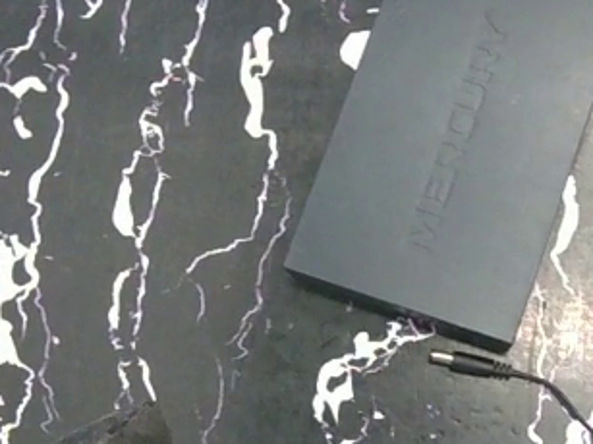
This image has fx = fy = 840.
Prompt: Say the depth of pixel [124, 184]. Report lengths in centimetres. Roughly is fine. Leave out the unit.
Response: 40

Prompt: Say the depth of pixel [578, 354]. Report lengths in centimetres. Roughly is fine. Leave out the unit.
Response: 34

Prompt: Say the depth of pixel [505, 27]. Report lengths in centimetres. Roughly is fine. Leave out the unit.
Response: 35

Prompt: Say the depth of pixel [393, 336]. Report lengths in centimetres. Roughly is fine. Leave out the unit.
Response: 36

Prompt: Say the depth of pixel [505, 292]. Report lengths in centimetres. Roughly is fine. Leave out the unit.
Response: 33

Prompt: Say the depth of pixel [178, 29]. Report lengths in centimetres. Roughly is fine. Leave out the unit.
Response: 41

